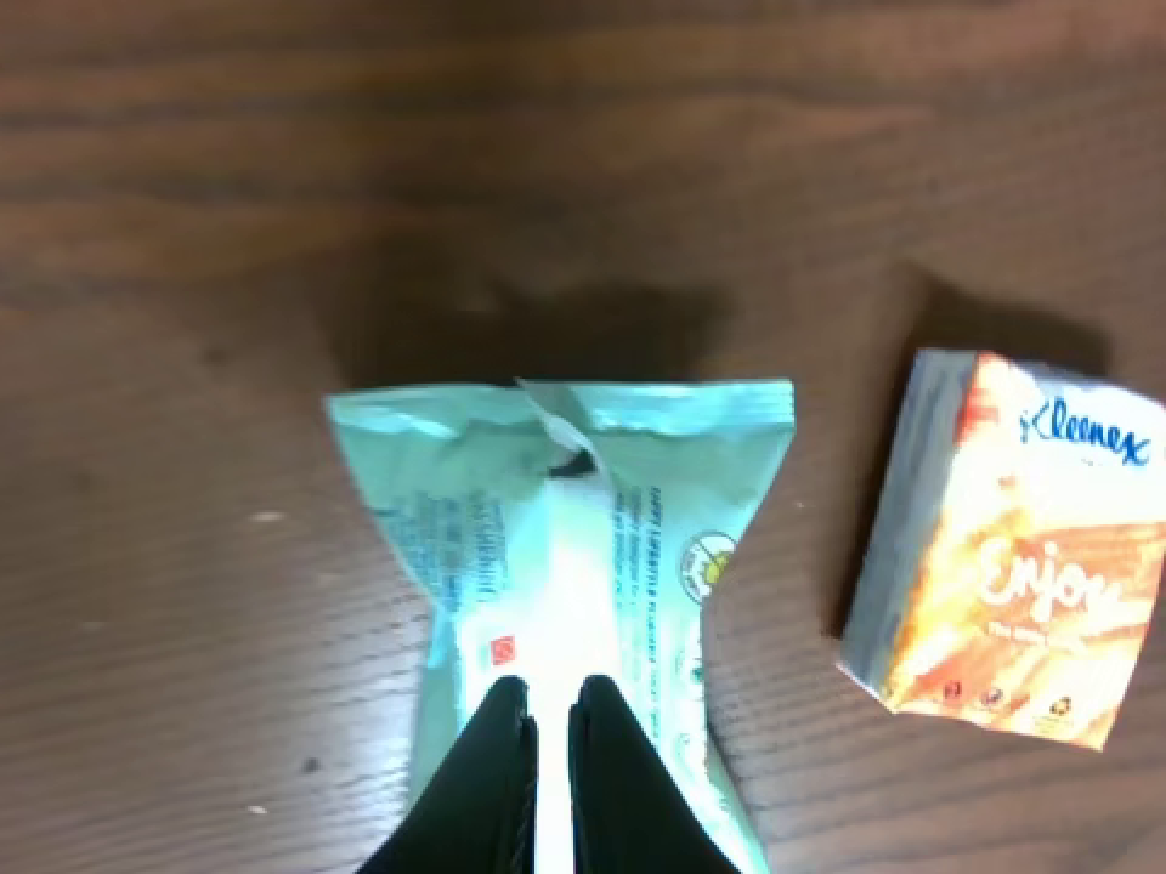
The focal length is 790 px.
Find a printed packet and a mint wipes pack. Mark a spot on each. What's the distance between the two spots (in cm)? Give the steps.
Printed packet: pixel (1038, 457), depth ≈ 14.9 cm
Mint wipes pack: pixel (562, 496), depth ≈ 13.6 cm
Difference in the image plane ≈ 9.1 cm
Depth difference = 14.9 - 13.6 = 1.3 cm
Straight-line distance = √(difference in the image plane² + depth difference²) = √(9.1² + 1.3²) = 9.2 cm
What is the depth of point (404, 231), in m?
0.164
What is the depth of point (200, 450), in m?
0.165
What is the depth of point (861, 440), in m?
0.177
